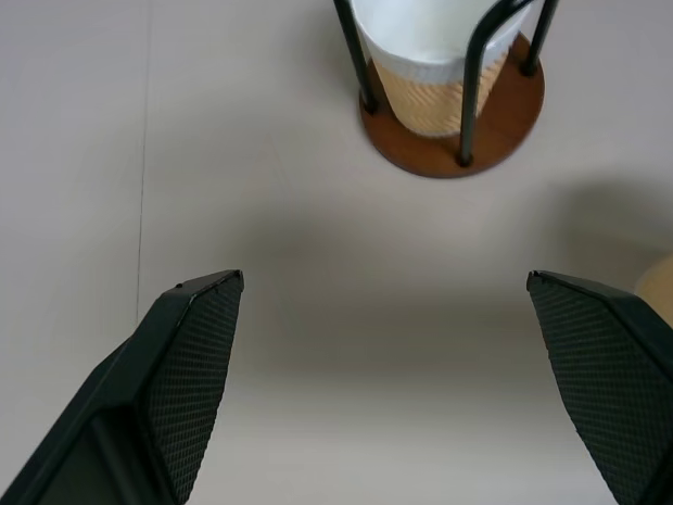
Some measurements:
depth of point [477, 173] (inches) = 9.7
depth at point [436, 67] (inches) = 6.6
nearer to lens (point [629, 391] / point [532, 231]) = point [629, 391]
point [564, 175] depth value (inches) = 9.3
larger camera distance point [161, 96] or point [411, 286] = point [161, 96]
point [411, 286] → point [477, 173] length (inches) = 3.0
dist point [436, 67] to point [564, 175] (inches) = 4.6
